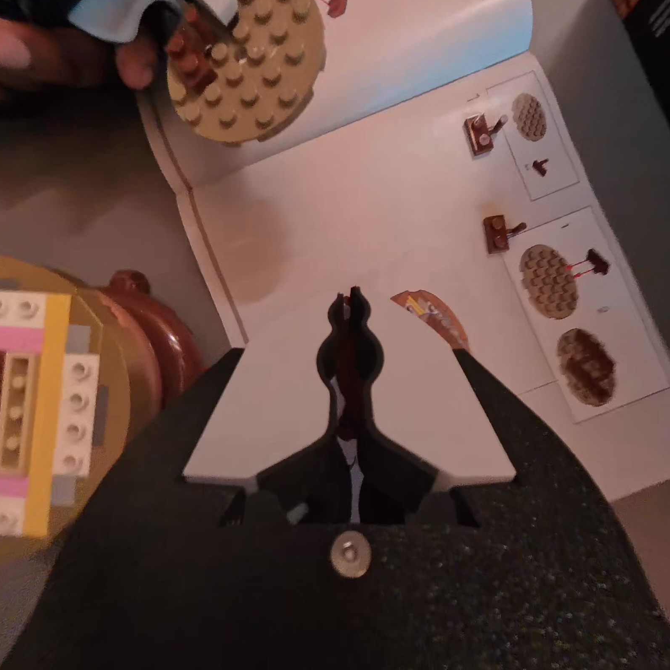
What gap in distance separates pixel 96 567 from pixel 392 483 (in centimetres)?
5.1

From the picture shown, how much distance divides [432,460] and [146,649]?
49mm

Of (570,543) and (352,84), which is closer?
(570,543)

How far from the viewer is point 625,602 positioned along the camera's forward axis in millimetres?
48

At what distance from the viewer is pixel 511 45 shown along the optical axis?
143 millimetres

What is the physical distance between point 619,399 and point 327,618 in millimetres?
157

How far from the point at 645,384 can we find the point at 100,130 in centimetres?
27.4

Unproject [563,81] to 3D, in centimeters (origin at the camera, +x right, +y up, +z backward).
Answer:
(10.5, 11.6, -14.4)

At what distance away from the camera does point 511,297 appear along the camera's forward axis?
0.479 feet

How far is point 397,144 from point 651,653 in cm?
16.8

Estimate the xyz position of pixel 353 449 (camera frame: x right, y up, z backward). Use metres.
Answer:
(0.009, -0.050, -0.152)

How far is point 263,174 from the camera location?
0.16 meters

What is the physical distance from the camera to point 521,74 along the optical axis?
5.68 inches

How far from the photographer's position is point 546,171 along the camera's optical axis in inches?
5.67

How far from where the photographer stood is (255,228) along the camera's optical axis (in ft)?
0.52

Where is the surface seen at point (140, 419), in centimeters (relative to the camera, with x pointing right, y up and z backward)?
(-5.4, -2.3, -10.1)

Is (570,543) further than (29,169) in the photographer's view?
No

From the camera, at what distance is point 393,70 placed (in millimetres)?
145

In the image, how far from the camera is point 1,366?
9.8cm

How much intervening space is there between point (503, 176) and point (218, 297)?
0.461ft

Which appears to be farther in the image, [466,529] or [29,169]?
[29,169]
